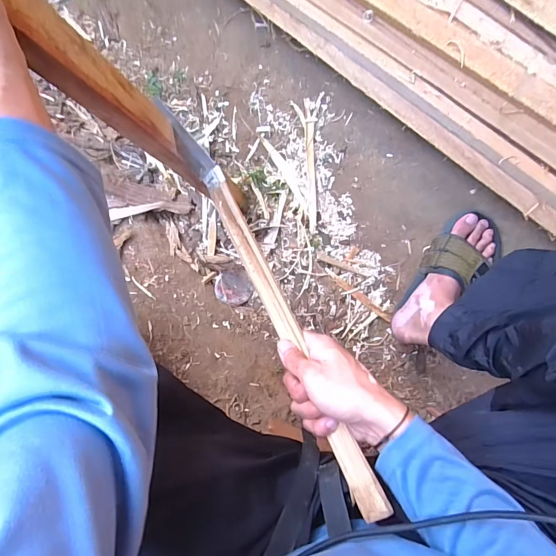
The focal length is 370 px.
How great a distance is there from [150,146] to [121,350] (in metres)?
0.330

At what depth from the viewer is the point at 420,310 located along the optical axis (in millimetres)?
606

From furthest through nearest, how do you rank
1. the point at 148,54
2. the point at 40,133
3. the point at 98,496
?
the point at 148,54
the point at 40,133
the point at 98,496

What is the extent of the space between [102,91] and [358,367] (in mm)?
386

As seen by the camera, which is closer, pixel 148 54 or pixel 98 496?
pixel 98 496

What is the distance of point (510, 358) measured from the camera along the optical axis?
43.8cm

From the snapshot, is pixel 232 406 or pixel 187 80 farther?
pixel 187 80

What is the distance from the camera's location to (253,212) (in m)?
0.764

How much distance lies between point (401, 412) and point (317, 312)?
16.88 inches

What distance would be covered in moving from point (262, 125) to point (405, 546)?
712 mm

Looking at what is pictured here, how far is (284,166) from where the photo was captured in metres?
0.755

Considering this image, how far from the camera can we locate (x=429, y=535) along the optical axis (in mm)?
327

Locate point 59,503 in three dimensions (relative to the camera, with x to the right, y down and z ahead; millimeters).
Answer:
(-102, 105, 174)

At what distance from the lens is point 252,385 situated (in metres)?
0.678

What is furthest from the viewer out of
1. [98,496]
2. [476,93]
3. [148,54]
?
[148,54]

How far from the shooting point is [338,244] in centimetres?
74.8

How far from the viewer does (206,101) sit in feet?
2.604

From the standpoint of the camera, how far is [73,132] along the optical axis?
79.7cm

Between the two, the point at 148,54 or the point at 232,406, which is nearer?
the point at 232,406

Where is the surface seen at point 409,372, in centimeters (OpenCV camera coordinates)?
(26.2, 19.0, 74.3)

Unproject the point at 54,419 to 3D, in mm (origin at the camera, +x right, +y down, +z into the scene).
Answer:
(-121, 77, 201)

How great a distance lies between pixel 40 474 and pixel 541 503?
1.306ft

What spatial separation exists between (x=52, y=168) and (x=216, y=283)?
481 millimetres
